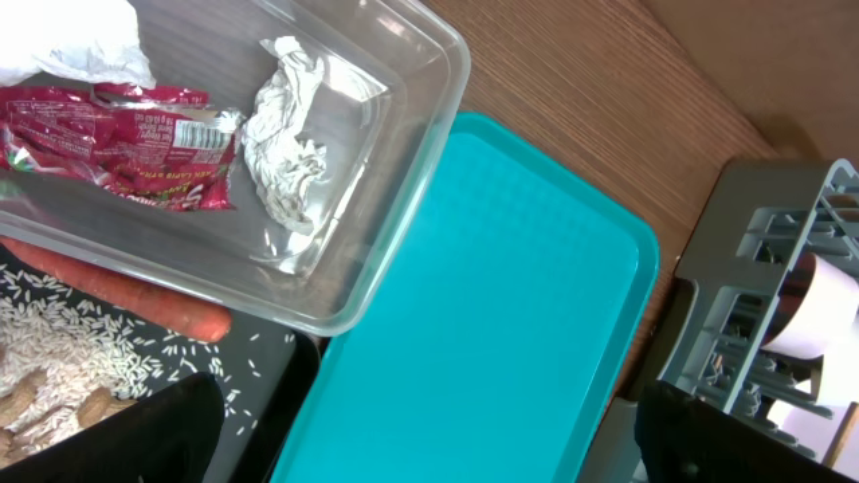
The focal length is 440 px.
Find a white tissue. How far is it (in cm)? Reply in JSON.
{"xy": [285, 160], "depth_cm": 28.3}
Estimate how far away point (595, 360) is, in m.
0.458
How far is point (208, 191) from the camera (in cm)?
24.1
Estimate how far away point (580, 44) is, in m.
0.409
